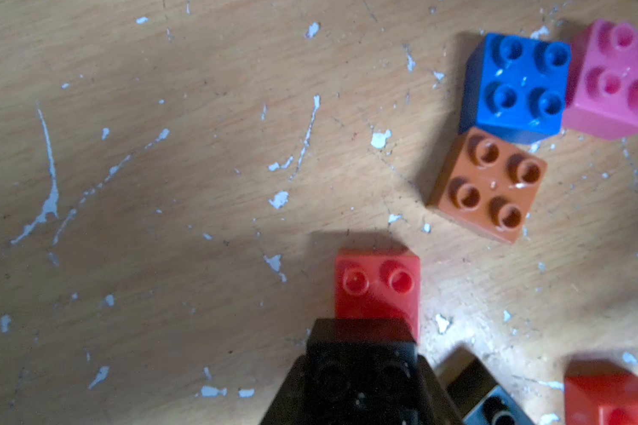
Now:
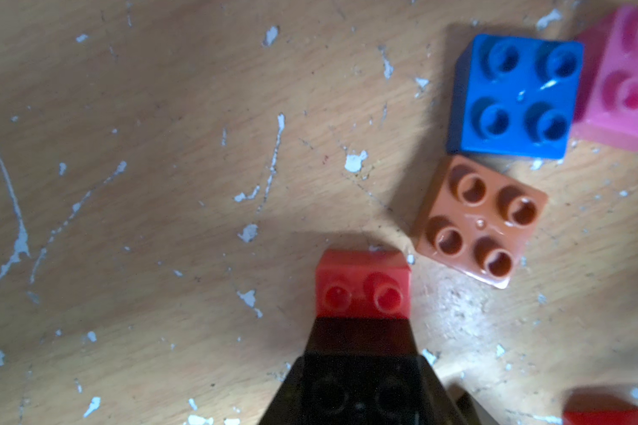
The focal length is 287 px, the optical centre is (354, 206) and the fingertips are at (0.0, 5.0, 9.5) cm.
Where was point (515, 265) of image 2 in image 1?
[524, 223]
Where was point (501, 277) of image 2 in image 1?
[513, 228]
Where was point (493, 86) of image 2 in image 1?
[502, 72]
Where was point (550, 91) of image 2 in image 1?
[546, 78]
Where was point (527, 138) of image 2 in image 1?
[530, 114]
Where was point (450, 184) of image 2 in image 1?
[468, 149]
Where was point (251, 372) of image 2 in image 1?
[271, 338]
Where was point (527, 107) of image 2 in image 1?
[529, 91]
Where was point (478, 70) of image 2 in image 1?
[490, 59]
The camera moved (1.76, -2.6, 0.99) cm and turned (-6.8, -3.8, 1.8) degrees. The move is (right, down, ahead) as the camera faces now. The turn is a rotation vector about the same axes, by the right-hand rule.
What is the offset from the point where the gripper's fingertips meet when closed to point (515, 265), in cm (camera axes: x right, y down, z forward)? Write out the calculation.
Match in image 1: (524, 223)
Lens distortion: small
Without the rotation = (524, 223) rotated by (6.8, 3.8, -1.8) degrees = (551, 183)
Disparity in y = 183 − 265 = -82 px
Pixels from centre = 183 − 206 = -23 px
Depth = (focal length × move down − pixels from centre × move ahead) ÷ disparity = (287 × (-2.6) − (-23) × 0.99) ÷ (-82) = (-746.2 − (-22.77)) ÷ (-82) = -723.43 ÷ (-82) = 8.8 cm
Right of the camera = (x − centre x) × depth ÷ focal length = (515 − 354) × 8.8 ÷ 287 = 4.9 cm
Down from the camera = (y − centre y) × depth ÷ focal length = (265 − 206) × 8.8 ÷ 287 = 1.8 cm
Offset = (right, down, depth) − fingertips = (4.9, 1.8, 8.8) − (0.0, 5.0, 9.5) = (4.9, -3.2, -0.7) cm
If I closed now, would that point be between the fingertips? no
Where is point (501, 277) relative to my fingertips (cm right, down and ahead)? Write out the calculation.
Match in image 1: (513, 228)
Lens distortion: small
Without the rotation = (513, 228) rotated by (6.8, 3.8, -1.8) degrees = (539, 189)
Disparity in y = 189 − 277 = -88 px
Pixels from centre = 189 − 206 = -17 px
Depth = (focal length × move down − pixels from centre × move ahead) ÷ disparity = (287 × (-2.6) − (-17) × 0.99) ÷ (-88) = (-746.2 − (-16.83)) ÷ (-88) = -729.37 ÷ (-88) = 8.3 cm
Right of the camera ≈ 4.2 cm
Down from the camera ≈ 1.9 cm
Offset = (right, down, depth) − fingertips = (4.2, 1.9, 8.3) − (0.0, 5.0, 9.5) = (4.2, -3.1, -1.2) cm
If I closed now, would that point be between the fingertips? no
